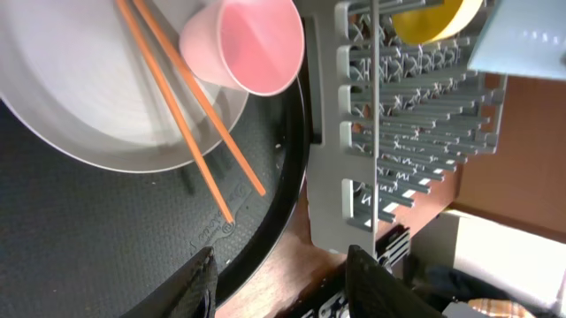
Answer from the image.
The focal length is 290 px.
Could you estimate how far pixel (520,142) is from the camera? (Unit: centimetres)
Close to 66.4 centimetres.
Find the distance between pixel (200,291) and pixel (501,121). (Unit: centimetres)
That's roughly 82.0 centimetres.
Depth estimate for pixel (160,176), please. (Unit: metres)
Close to 0.260 metres.
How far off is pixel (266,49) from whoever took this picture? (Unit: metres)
About 0.218 metres.
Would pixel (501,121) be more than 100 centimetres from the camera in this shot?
no
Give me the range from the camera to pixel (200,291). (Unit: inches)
Approximately 3.0 inches.
